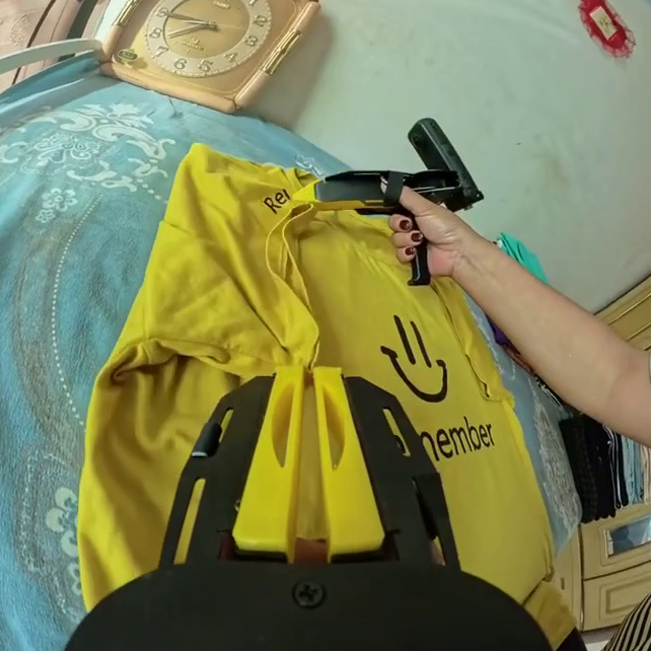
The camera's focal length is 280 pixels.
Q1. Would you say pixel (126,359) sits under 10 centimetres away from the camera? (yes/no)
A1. no

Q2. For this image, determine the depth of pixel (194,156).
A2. 40.4 centimetres

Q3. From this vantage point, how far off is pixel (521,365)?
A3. 89.6 centimetres

